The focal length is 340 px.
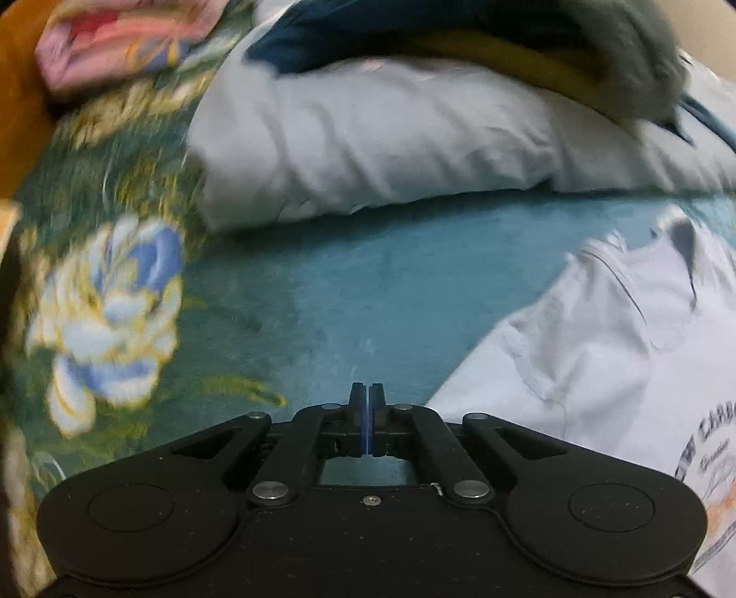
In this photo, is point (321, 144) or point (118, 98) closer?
point (321, 144)

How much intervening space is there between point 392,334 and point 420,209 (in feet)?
0.322

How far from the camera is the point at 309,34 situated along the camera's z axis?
0.228 metres

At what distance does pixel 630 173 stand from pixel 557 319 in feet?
0.601

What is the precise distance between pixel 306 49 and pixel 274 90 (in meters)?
0.074

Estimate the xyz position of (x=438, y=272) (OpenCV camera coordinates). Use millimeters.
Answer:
(40, -22, 214)

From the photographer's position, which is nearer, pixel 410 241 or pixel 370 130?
pixel 370 130

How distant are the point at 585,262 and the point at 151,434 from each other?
0.290m

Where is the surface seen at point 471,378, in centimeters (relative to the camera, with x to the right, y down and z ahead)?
(5.0, 3.7, 17.0)

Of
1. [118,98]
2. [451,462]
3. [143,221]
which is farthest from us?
[118,98]

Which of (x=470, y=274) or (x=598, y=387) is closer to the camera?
(x=598, y=387)

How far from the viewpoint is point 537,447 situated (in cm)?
7.8

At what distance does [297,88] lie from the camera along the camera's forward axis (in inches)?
8.42

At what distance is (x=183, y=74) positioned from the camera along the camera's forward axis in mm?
404

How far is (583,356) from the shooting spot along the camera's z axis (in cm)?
16.2

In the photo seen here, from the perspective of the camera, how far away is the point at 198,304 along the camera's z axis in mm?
210

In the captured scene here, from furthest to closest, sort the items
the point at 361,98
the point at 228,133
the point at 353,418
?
the point at 361,98
the point at 228,133
the point at 353,418

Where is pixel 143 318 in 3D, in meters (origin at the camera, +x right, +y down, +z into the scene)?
(-0.167, 0.008, 0.206)

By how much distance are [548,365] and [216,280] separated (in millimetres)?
215

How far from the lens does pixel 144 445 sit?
0.544 ft

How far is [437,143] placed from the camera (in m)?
0.190

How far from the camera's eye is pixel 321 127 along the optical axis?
183 millimetres

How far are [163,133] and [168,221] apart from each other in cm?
17.5
